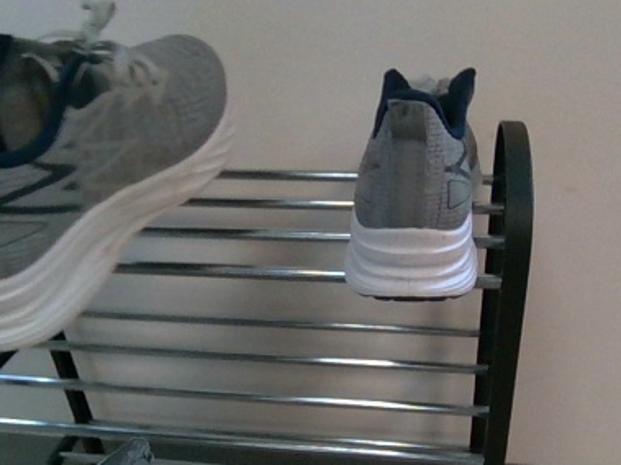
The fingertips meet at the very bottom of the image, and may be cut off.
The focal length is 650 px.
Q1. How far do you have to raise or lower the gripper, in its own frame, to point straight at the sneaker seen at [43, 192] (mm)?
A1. 32mm down

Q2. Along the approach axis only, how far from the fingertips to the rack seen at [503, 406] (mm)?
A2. approx. 312mm

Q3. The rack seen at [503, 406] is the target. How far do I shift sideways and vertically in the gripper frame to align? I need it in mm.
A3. 90mm to the right and 233mm down

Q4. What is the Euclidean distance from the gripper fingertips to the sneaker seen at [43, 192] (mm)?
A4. approx. 271mm

